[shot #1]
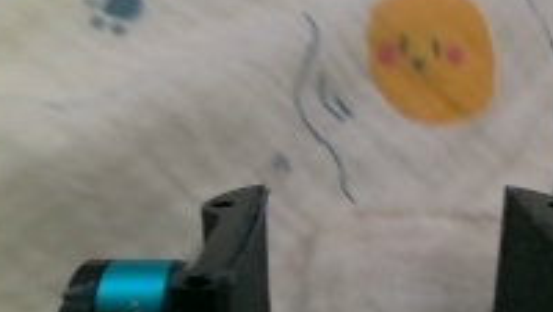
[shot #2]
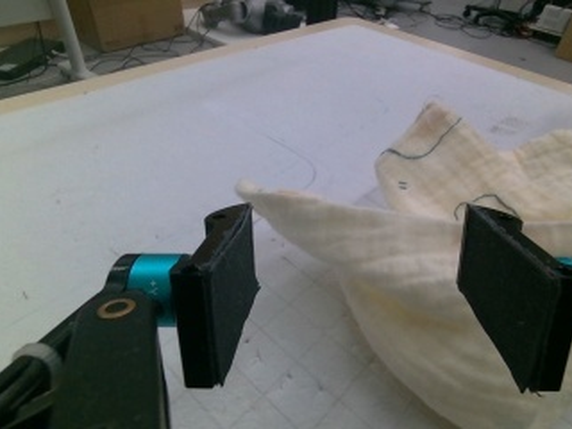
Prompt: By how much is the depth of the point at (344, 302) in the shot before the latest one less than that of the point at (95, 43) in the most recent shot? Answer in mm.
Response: 2054 mm

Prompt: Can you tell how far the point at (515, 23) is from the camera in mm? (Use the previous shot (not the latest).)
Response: 172 mm

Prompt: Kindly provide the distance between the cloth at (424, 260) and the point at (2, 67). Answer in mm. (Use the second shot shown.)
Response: 2245 mm

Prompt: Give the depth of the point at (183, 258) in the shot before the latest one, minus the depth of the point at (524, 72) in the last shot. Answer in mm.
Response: -367 mm

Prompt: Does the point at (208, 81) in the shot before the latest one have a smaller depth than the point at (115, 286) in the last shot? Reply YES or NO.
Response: NO

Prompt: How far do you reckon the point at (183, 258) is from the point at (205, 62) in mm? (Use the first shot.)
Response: 69 mm

